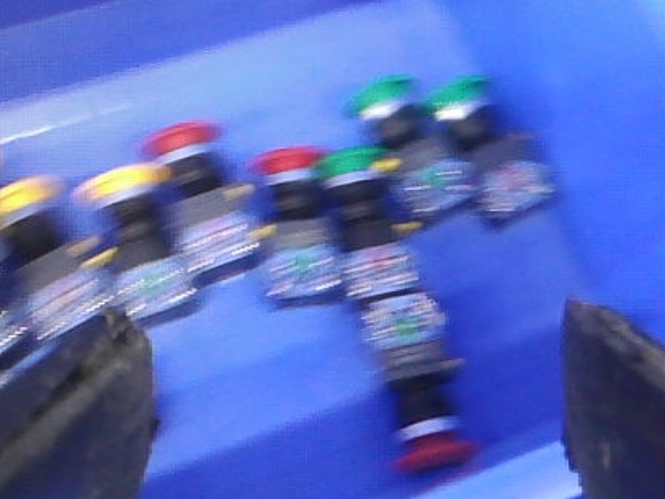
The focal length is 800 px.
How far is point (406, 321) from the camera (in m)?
0.37
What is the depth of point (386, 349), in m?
0.37
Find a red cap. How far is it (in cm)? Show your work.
Location: (187, 133)
Edges: (142, 148), (215, 125)
Size in the image = √((215 − 142)² + (148 − 125)²) = 77 px
Actual size ≈ 3.8 cm
Depth = focal length × actual size / size in the image = 800 × 3.8 / 77 = 39.5 cm
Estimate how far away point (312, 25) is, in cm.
46.7
